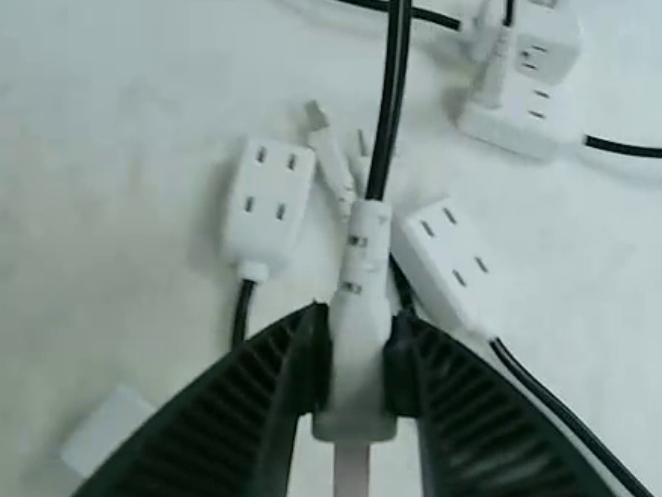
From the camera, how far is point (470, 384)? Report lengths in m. 0.108 metres.
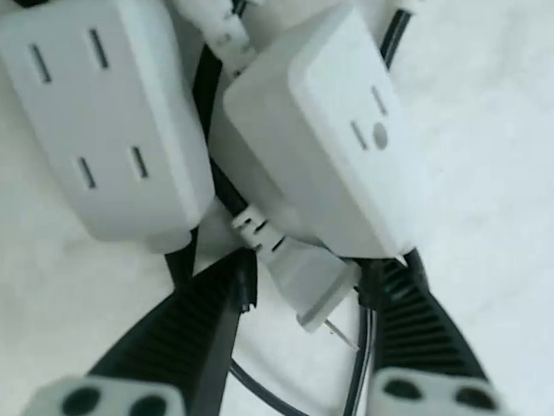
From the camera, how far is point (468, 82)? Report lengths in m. 0.109 metres.
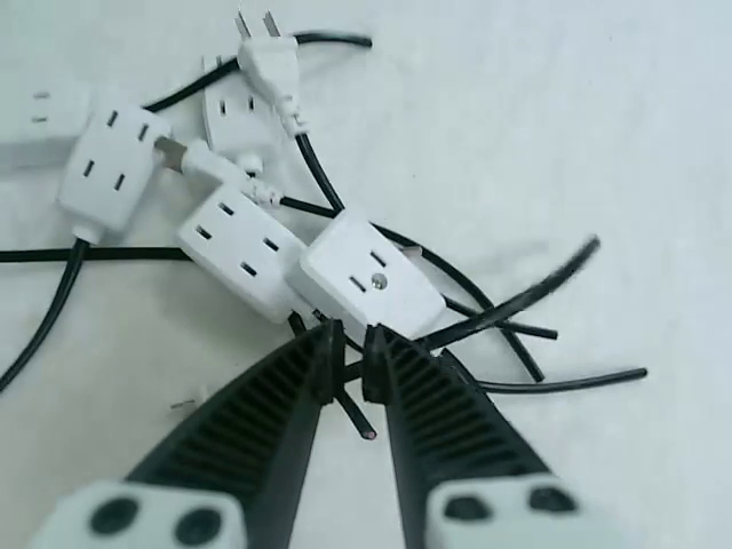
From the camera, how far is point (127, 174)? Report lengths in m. 0.209 metres.
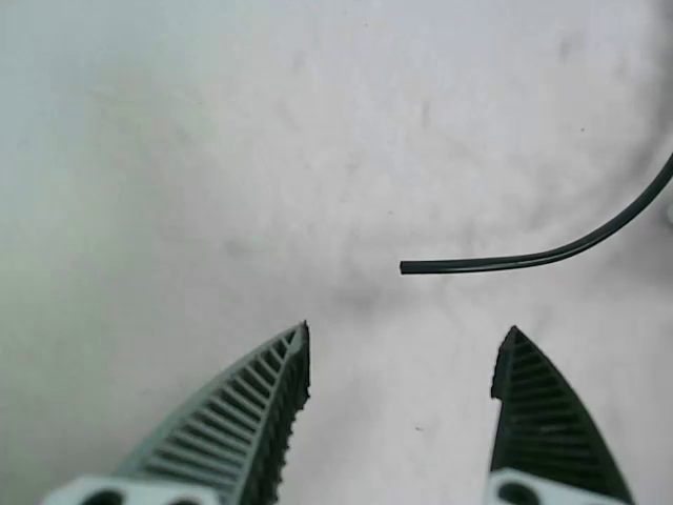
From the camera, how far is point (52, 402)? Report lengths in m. 0.165 metres.
